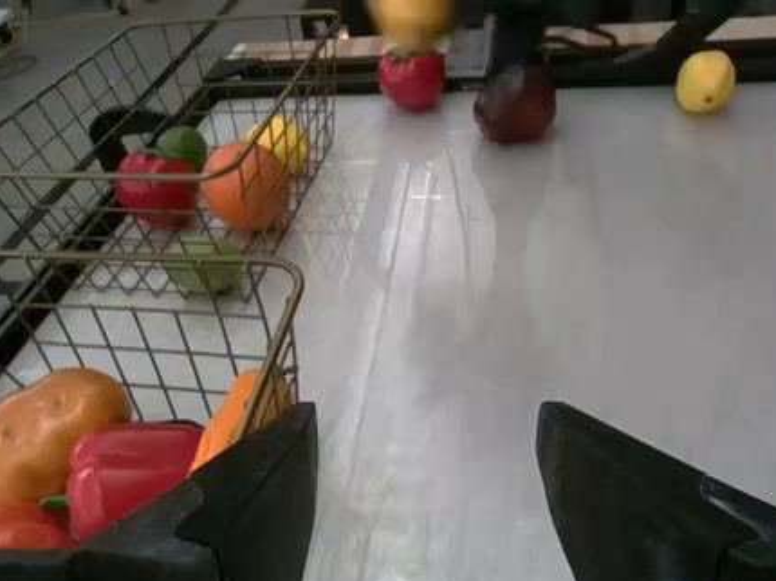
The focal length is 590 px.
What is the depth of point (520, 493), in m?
0.315
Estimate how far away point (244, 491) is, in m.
0.071
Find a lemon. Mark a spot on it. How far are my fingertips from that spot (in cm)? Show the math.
Where the fingertips would meet: pixel (427, 433), depth ≈ 11.0 cm
Lemon: pixel (706, 78), depth ≈ 54.4 cm
Forward = object depth − fingertip depth = 54.4 − 11.0 = 43.4 cm
Right of the fingertips ≈ 30.3 cm
Down from the fingertips ≈ -25.6 cm
Straight-line distance = √(forward² + right² + down²) = √(43.4² + 30.3² + (-25.6)²) = 58.8 cm
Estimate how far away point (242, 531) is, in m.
0.065
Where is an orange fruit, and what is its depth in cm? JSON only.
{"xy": [246, 195], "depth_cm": 46.4}
